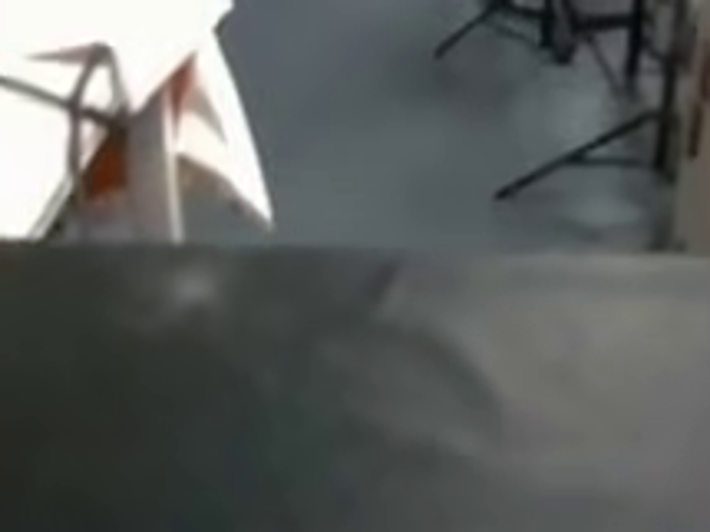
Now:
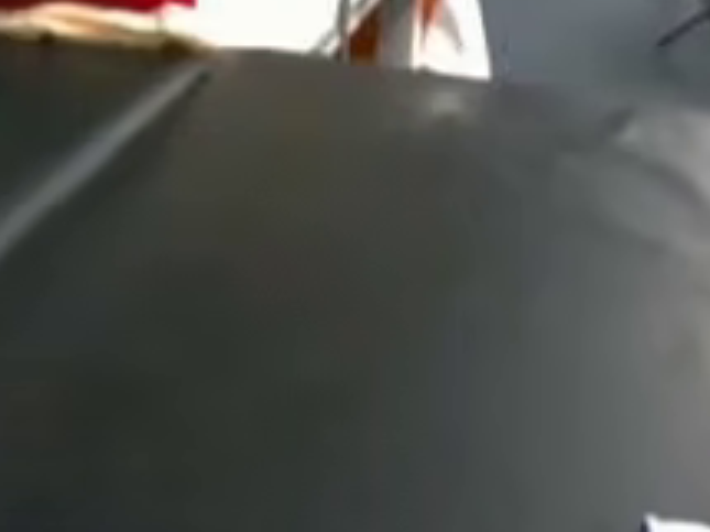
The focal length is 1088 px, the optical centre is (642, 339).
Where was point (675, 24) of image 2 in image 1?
[451, 30]
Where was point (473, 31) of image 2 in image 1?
[233, 116]
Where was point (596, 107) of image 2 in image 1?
[355, 267]
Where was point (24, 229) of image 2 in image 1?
out of view
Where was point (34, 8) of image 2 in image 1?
out of view
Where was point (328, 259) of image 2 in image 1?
[74, 531]
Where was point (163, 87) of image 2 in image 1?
out of view
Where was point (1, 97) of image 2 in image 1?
out of view
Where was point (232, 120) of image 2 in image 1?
out of view
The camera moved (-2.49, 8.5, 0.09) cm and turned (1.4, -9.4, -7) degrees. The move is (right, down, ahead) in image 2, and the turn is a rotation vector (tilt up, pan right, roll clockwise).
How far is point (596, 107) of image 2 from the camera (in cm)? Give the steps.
In image 1: (355, 267)
Lens distortion: small
With the camera's turn undone = (355, 267) rotated by (-1.4, 9.4, 7) degrees = (548, 273)
Parallax in y = 273 - 107 = 166 px
Pixels from centre = 273 - 339 = -66 px
Depth = (focal length * move down - pixels from centre * move ahead) / parallax = (1088 * 8.5 - (-66) * 0.09) / 166 = (9248 - (-5.94)) / 166 = 9253.94 / 166 = 55.7 cm
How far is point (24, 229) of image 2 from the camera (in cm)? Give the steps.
In image 1: out of view, so can't triangulate
Estimated depth: about 39.1 cm
